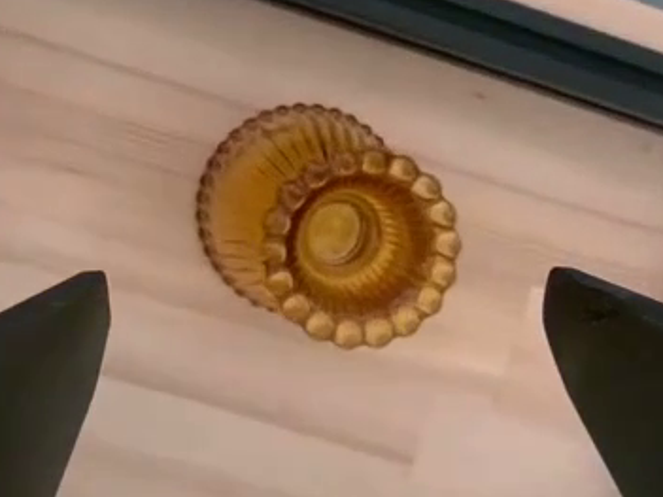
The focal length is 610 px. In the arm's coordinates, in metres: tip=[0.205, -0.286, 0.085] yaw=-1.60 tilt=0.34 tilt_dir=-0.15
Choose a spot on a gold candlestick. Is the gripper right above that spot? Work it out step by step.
Gold candlestick: pixel (325, 216)
Where the gripper would land: (324, 284)
Gap right in the image ≈ 0.001 m
Gap up in the image ≈ 0.013 m
Image right, in the arm's axes = (cos(yaw), sin(yaw)) = (cos(-1.60), sin(-1.60)) = (-0.029, -1.000)
Image up, in the arm's axes = (-sin(yaw), cos(yaw)) = (1.000, -0.029)
Move = gap right × image right + gap up × image up = 0.001 × (-0.029, -1.000) + 0.013 × (1.000, -0.029) = (0.013, -0.001) m
New position = tip + move = (0.205, -0.286) + (0.013, -0.001) = (0.218, -0.287) m
Length of the move = √(0.013² + (-0.001)²) = 0.013 m
Lined up (within 0.02 m)? 0.013 < 0.02, so yes
